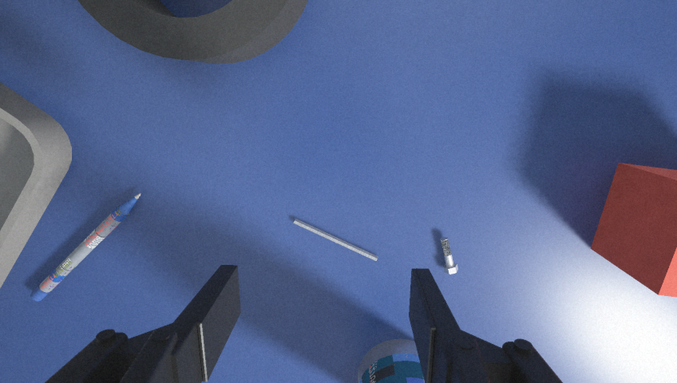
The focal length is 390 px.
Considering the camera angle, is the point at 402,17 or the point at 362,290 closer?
the point at 402,17

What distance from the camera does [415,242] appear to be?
0.831 feet

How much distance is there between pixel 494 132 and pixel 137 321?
0.266m

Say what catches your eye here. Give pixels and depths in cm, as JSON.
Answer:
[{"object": "pen", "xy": [83, 249], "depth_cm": 25.0}, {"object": "bolt", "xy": [448, 257], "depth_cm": 24.9}]

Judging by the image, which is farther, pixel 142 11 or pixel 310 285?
pixel 310 285

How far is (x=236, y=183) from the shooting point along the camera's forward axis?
244 mm

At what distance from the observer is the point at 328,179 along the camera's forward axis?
0.797 ft

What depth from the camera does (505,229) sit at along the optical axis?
250 mm

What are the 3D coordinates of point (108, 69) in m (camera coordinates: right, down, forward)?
(-0.132, -0.070, 0.227)

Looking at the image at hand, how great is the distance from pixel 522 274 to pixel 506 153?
3.26 inches

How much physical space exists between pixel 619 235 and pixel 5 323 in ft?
1.324

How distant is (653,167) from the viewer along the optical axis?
0.779 ft

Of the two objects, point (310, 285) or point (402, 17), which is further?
point (310, 285)

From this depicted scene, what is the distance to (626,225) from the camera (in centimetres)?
22.5

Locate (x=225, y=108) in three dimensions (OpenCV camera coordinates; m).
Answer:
(-0.067, -0.049, 0.232)

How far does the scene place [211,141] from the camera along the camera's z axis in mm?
238

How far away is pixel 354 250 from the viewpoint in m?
0.252

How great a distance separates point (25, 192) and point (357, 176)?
0.190m
